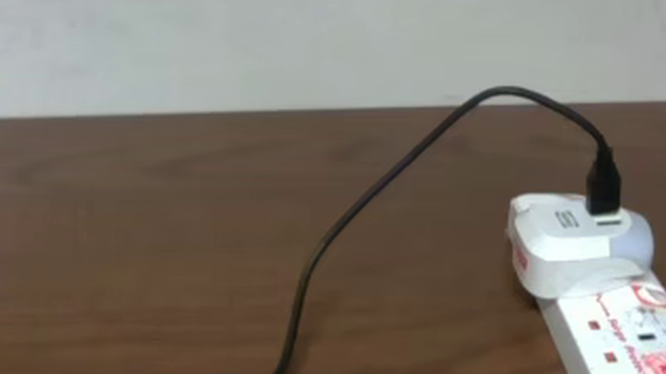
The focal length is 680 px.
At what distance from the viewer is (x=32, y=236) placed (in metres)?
0.46

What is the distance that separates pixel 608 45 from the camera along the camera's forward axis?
602 mm

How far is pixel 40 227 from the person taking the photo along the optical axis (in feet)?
1.54

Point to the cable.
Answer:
(303, 299)

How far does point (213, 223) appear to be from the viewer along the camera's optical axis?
46.5cm

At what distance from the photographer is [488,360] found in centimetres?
33.7

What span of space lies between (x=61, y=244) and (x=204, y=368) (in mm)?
160

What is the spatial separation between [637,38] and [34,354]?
538mm

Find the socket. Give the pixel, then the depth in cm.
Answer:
(643, 360), 29.5 cm

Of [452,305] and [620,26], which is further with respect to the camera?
[620,26]

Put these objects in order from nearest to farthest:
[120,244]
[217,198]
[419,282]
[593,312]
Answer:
1. [593,312]
2. [419,282]
3. [120,244]
4. [217,198]

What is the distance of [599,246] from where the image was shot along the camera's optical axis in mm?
332

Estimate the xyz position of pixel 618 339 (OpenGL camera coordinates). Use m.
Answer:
(0.135, -0.072, -0.308)

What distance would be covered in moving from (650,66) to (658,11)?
2.02 inches

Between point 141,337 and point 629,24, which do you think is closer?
point 141,337

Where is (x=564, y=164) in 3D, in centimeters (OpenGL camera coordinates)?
(17.9, 1.7, -51.2)

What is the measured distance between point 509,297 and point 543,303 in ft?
0.08

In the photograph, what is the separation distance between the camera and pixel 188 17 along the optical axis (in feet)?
1.95

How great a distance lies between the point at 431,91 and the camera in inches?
24.59
